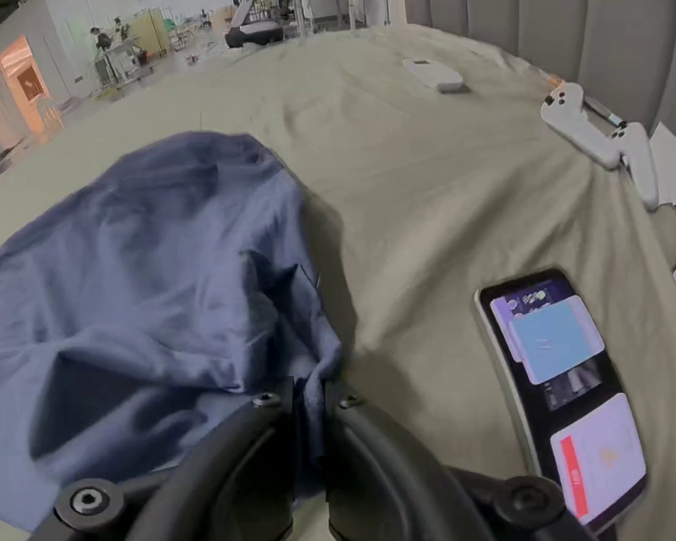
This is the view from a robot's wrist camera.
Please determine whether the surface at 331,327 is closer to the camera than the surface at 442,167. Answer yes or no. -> Yes
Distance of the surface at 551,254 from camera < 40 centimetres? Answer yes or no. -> Yes
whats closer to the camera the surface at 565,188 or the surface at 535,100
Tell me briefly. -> It looks like the surface at 565,188 is nearer.
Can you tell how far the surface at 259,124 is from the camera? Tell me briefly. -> 31.4 centimetres, roughly.
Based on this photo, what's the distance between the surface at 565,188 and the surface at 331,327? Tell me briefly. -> Close to 23.3 centimetres.
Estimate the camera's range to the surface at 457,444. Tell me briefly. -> Roughly 11.5 centimetres.
